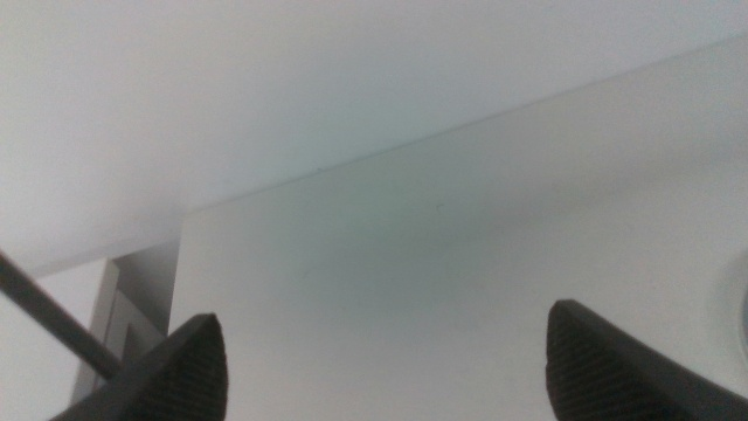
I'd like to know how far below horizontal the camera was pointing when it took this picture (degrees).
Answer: Around 40 degrees
